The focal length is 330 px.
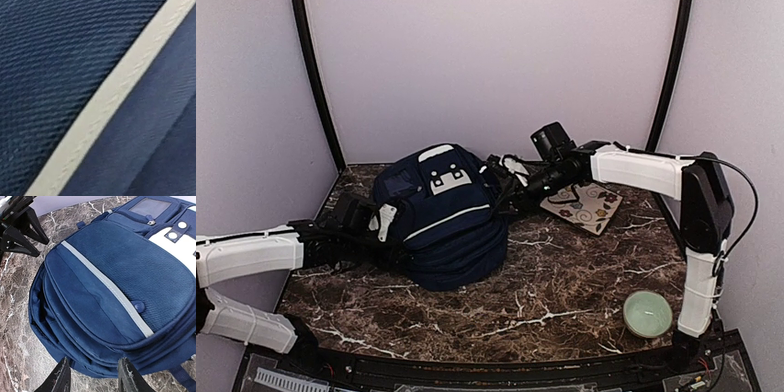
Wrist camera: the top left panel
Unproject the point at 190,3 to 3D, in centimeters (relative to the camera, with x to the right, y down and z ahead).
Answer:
(3.5, -3.6, 11.9)

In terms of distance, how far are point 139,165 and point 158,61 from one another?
36 millimetres

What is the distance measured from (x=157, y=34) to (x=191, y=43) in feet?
0.042

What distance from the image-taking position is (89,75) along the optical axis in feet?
0.371

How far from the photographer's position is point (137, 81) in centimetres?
11.0

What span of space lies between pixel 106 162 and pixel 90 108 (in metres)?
0.018

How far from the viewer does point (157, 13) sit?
11.9 centimetres

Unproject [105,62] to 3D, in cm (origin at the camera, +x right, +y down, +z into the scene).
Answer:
(0.3, -1.2, 11.4)

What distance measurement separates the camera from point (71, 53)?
11.6cm

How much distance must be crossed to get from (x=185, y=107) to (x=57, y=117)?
43 millimetres

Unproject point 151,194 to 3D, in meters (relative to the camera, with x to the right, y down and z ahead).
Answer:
(0.017, 0.030, 0.101)

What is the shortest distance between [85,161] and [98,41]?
4.2 centimetres

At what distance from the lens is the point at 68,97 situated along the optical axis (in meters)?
0.112

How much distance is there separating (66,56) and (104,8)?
0.024 metres

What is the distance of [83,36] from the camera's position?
0.387ft

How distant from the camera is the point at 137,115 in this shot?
107 mm

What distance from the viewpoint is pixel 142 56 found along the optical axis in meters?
0.113

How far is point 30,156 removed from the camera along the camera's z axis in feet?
0.353
